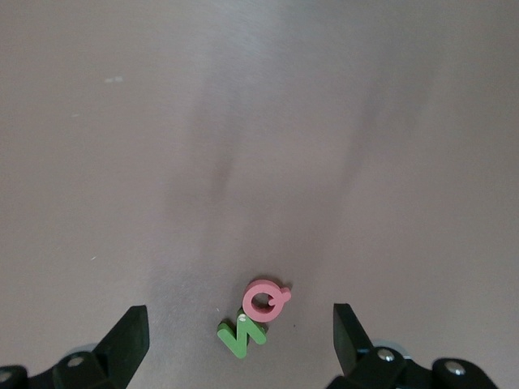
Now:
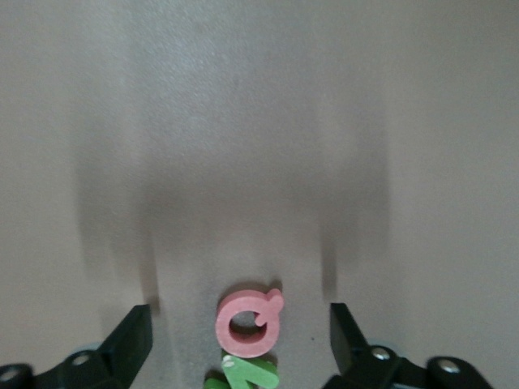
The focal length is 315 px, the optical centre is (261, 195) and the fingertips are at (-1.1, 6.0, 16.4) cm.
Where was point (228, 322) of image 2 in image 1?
[253, 295]
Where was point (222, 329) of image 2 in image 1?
[248, 298]
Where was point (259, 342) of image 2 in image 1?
[265, 314]
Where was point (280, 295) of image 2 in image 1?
[289, 292]
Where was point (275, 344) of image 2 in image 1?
[273, 319]
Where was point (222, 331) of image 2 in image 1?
[247, 299]
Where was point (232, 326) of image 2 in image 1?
[253, 298]
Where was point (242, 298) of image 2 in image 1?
[266, 285]
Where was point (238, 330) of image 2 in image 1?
[254, 302]
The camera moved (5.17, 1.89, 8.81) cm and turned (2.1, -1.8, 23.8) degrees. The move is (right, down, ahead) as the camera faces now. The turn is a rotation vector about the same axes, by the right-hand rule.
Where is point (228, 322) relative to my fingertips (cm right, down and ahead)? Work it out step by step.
In image 1: (253, 295)
Lens distortion: small
Without the rotation = (253, 295) rotated by (-2.1, 1.8, -23.8) degrees = (307, 300)
Parallax in x = 307 - 228 = 79 px
Pixels from centre = 307 - 261 = 46 px
Depth = (focal length × move right - pixels from centre × move ahead) / parallax = (315 × 5.17 - 46 × 8.81) / 79 = (1628.55 - 405.26) / 79 = 1223.29 / 79 = 15.5 cm
Right of the camera = (x - centre x) × depth / focal length = (228 - 261) × 15.5 / 315 = -1.6 cm
Down from the camera = (y - centre y) × depth / focal length = (322 - 195) × 15.5 / 315 = 6.2 cm
From the fingertips = (right, down, depth) - fingertips = (-1.6, 6.2, 15.5) - (-1.1, 6.0, 16.4) = (-0.5, 0.2, -0.9) cm
Between the fingers? yes
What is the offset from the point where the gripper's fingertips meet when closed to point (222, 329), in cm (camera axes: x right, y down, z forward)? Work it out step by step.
In image 1: (248, 298)
Lens distortion: small
Without the rotation = (248, 298) rotated by (-2.1, 1.8, -23.8) degrees = (303, 305)
Parallax in x = 303 - 222 = 81 px
Pixels from centre = 303 - 261 = 42 px
Depth = (focal length × move right - pixels from centre × move ahead) / parallax = (315 × 5.17 - 42 × 8.81) / 81 = (1628.55 - 370.02) / 81 = 1258.53 / 81 = 15.5 cm
Right of the camera = (x - centre x) × depth / focal length = (222 - 261) × 15.5 / 315 = -1.9 cm
Down from the camera = (y - centre y) × depth / focal length = (329 - 195) × 15.5 / 315 = 6.6 cm
From the fingertips = (right, down, depth) - fingertips = (-1.9, 6.6, 15.5) - (-1.1, 6.0, 16.4) = (-0.8, 0.6, -0.9) cm
Between the fingers? yes
